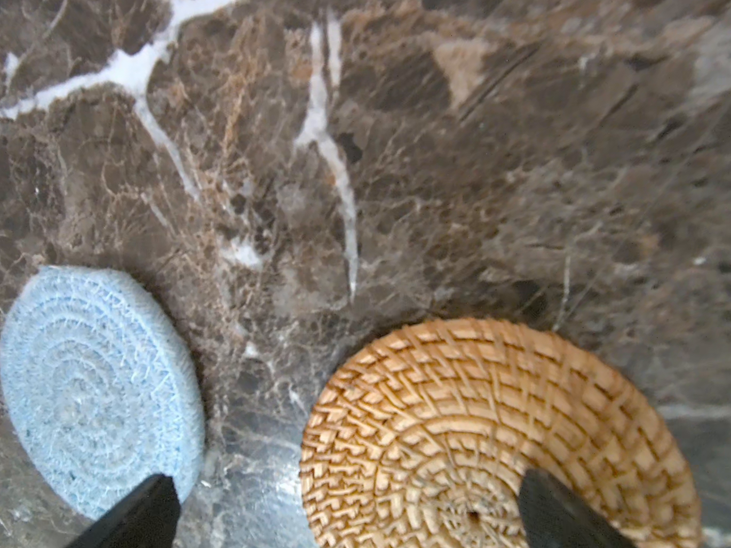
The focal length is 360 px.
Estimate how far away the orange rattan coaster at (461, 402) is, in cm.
9.7
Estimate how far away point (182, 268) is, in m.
0.13
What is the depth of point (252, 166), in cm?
11.1
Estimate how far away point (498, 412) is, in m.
0.10
